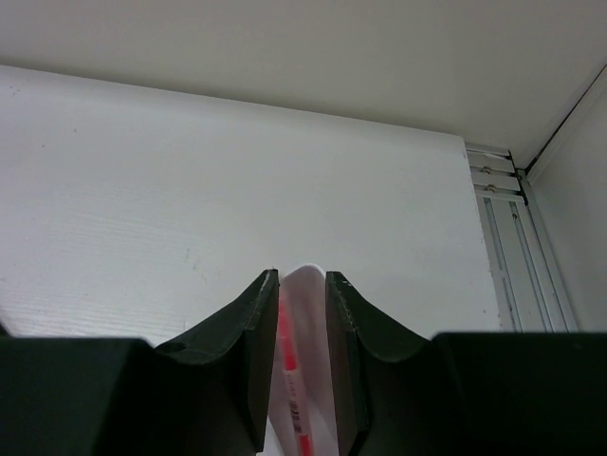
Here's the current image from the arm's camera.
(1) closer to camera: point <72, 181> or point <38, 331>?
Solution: point <38, 331>
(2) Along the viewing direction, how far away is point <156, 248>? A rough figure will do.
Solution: approx. 32 cm
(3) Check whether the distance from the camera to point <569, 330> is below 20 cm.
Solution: no
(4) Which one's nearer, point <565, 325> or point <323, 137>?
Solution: point <565, 325>
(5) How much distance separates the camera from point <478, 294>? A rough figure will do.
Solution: approx. 33 cm
